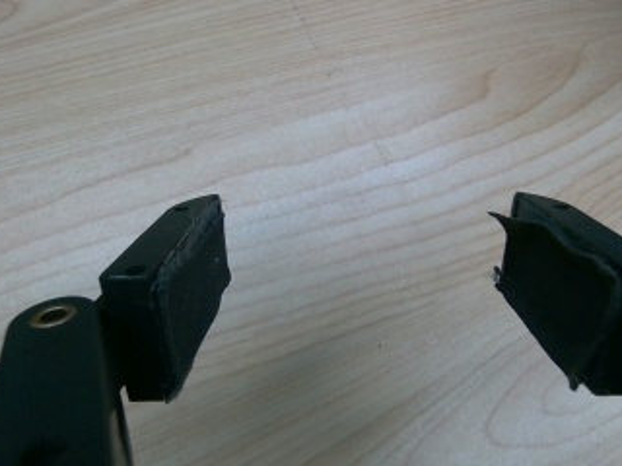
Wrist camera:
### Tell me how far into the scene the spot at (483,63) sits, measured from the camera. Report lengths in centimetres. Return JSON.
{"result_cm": 18.6}

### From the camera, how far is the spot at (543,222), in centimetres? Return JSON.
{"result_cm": 8.7}

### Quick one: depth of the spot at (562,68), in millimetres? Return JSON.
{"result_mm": 188}

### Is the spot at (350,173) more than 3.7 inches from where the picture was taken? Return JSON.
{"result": true}

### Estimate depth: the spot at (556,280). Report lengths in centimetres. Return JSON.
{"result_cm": 8.2}

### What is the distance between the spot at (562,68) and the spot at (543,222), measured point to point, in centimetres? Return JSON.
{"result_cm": 14.2}

